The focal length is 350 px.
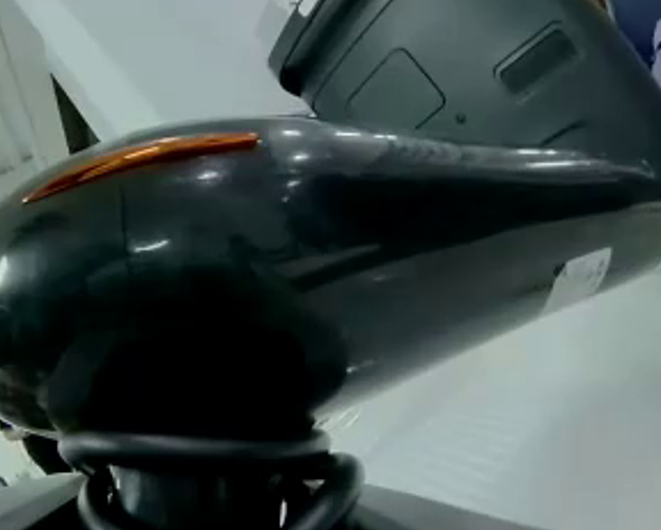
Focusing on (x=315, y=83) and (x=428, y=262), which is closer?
(x=428, y=262)

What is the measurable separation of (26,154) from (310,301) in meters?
3.219

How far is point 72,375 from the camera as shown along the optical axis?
58mm

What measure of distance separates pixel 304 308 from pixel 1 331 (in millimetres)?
68

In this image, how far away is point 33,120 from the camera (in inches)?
64.16

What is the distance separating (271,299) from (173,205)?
2.8 centimetres

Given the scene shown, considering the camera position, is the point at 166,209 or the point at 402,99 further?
the point at 402,99

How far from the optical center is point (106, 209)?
60 millimetres

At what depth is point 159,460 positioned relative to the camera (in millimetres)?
63

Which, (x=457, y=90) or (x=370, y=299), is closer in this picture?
(x=370, y=299)

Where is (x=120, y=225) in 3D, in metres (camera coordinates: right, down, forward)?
(-0.041, -0.009, 0.060)

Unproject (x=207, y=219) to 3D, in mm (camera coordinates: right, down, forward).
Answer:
(-24, -10, 66)

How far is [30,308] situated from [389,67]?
67.8 centimetres

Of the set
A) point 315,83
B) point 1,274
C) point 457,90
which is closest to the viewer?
point 1,274

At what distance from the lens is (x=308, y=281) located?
73 millimetres

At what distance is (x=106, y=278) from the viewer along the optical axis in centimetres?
5.7

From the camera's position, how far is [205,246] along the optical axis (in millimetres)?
65

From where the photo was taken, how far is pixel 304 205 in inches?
2.88

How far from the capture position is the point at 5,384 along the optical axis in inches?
2.14

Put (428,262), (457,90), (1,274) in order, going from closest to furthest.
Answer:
(1,274), (428,262), (457,90)

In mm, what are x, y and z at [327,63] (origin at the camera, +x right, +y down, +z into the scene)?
(14, -395, 663)

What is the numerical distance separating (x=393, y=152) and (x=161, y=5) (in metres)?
0.857

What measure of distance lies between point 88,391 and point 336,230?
0.216ft
